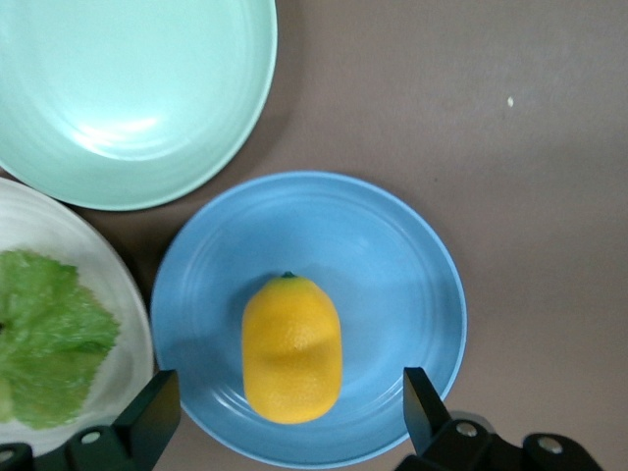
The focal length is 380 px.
Compute the depth of the lemon seen at <292, 349> in camera coordinates. Approximately 20.0 cm.
Sanity check: how long is the lemon seen at <292, 349> really? About 8.0 cm.
Compute the depth of the blue plate seen at <393, 246> in camera coordinates. 24.2 cm or so.
Grasp planning: width of the lemon seen at <292, 349>? Looks like 5.5 cm.
